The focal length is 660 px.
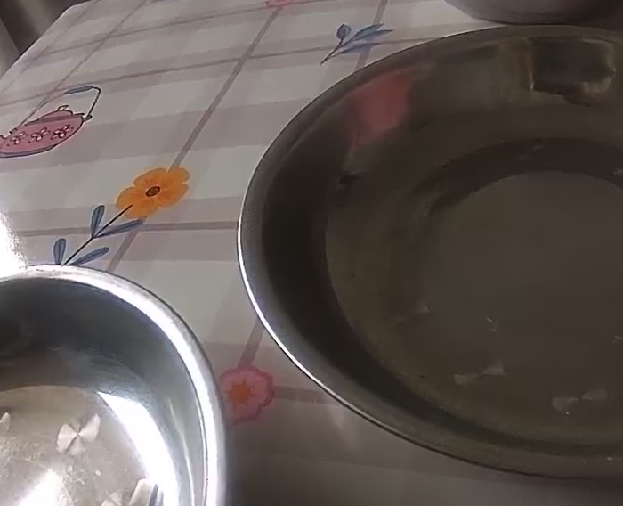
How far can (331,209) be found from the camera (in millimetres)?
224

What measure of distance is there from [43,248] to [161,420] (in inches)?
5.89

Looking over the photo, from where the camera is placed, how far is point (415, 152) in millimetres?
249

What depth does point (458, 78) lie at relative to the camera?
0.831 ft

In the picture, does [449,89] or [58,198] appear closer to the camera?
[449,89]

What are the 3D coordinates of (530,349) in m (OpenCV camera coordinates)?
(0.065, 0.026, 0.185)

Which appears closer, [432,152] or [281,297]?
[281,297]

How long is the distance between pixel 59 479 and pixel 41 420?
2.3 centimetres

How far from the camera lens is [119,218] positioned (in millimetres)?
288

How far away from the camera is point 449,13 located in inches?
14.37

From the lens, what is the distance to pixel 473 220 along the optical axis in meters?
0.230

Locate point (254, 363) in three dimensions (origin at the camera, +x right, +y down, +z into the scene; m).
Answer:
(-0.018, 0.035, 0.207)

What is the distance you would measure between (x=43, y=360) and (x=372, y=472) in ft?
0.353

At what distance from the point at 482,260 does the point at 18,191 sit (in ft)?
0.818

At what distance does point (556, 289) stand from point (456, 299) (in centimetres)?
3.3

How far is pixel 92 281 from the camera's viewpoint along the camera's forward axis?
0.173 meters

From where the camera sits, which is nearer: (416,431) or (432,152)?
(416,431)

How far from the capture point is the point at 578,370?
17.6cm

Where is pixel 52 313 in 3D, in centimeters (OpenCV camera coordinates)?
(-7.7, 1.7, 18.8)

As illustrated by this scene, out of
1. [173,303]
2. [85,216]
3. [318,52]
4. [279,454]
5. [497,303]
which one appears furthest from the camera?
[318,52]

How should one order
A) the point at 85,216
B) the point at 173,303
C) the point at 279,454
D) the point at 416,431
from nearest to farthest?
the point at 416,431, the point at 279,454, the point at 173,303, the point at 85,216

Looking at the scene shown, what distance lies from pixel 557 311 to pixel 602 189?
6.1cm

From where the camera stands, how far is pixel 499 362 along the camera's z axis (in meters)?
0.185
